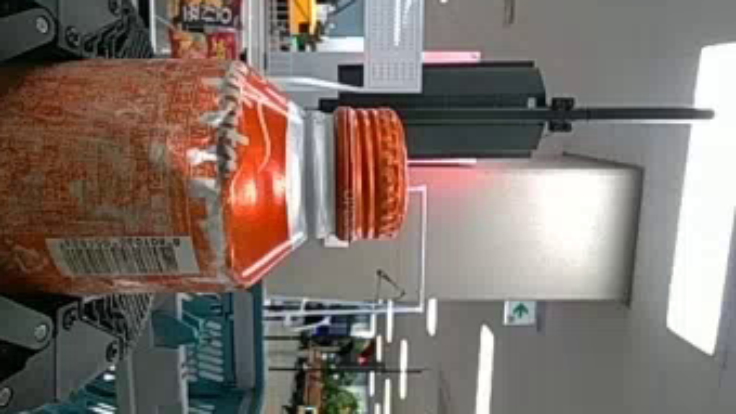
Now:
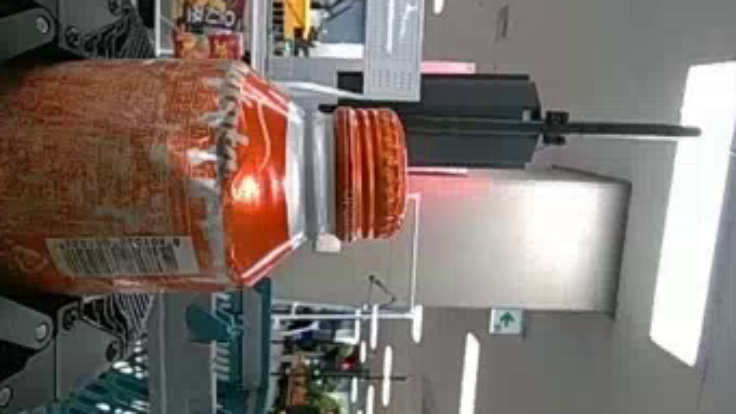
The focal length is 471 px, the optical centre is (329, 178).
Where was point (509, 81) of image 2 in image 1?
[513, 68]
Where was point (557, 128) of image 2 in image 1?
[563, 115]
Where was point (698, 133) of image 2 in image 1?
[711, 115]
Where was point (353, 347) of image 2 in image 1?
[369, 341]
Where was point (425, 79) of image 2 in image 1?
[427, 69]
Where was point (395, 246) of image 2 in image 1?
[401, 240]
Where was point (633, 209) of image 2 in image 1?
[646, 195]
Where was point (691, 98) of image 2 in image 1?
[704, 80]
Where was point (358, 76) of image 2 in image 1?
[358, 69]
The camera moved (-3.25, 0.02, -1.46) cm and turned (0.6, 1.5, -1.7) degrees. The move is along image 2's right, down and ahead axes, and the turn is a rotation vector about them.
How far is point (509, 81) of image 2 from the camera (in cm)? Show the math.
Match in image 1: (513, 68)
Lens distortion: small
With the camera's turn undone = (513, 68) rotated by (-0.6, -1.5, 1.7) degrees = (502, 79)
Shift in x = 502 − 509 = -7 px, too small to triangulate
Depth ≈ 169.8 cm
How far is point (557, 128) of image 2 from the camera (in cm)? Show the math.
Match in image 1: (563, 115)
Lens distortion: small
With the camera's turn undone = (563, 115) rotated by (-0.6, -1.5, 1.7) degrees = (549, 127)
Shift in x = 549 − 557 = -8 px, too small to triangulate
Depth ≈ 157.3 cm
